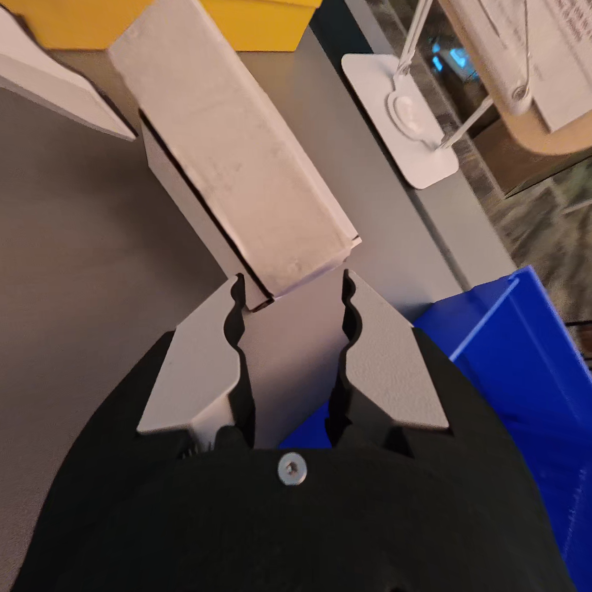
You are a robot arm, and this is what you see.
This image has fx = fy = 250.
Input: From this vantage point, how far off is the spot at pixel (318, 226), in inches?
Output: About 5.0 in.
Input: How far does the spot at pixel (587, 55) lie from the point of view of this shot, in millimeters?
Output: Its depth is about 214 mm.
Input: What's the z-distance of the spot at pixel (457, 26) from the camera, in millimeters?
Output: The depth is 254 mm.
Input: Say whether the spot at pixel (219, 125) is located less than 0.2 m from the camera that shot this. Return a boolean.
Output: true
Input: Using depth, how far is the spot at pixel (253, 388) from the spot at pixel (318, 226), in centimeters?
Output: Roughly 14.3 cm in a straight line.
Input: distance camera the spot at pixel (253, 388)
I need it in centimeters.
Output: Estimated at 20.4 cm.
